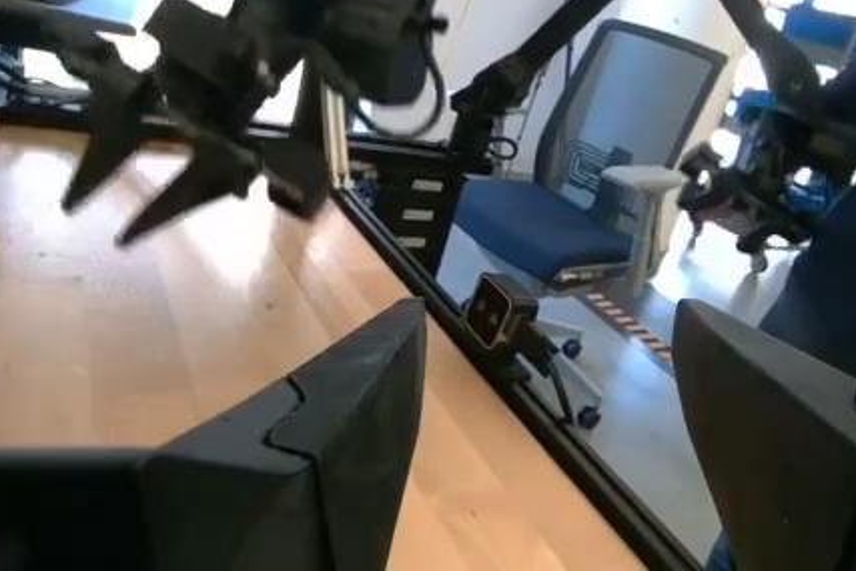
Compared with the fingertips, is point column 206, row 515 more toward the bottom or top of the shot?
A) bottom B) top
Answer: A) bottom
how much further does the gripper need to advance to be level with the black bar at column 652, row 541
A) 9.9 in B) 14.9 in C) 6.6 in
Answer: C) 6.6 in
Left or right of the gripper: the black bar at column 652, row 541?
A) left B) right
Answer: B) right
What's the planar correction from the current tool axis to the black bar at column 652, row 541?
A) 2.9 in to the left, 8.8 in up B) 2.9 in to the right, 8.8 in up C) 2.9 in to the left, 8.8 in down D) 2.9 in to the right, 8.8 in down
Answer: D) 2.9 in to the right, 8.8 in down
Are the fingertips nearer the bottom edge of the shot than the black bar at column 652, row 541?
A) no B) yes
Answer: A) no
